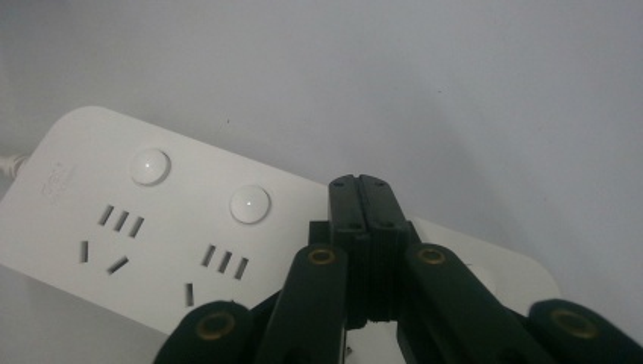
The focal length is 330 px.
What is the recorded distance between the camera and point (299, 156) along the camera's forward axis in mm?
162

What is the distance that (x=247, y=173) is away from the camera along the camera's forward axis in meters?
0.13

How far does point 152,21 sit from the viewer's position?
0.19m

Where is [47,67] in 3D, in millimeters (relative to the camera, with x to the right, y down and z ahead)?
(-148, -62, 177)

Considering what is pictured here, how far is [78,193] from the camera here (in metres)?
0.12

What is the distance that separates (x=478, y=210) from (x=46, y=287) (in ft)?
0.65

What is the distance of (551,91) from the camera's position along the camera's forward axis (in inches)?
6.80

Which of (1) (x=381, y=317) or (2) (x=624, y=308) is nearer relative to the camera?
(1) (x=381, y=317)

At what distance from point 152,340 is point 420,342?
0.402ft

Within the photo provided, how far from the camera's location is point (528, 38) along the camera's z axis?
0.18 meters

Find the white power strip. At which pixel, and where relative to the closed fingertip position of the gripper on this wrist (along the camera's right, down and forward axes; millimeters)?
(153, 228), offset (-70, 11, 8)

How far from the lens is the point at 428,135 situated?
165 mm

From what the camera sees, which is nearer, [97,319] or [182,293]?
[182,293]

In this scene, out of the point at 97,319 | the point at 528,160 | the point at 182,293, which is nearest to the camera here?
the point at 182,293

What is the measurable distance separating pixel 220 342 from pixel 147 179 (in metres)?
0.09

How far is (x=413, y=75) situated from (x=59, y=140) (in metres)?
0.17

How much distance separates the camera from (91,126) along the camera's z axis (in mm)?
132

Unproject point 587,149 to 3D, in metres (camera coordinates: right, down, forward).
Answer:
(0.133, -0.016, 0.163)
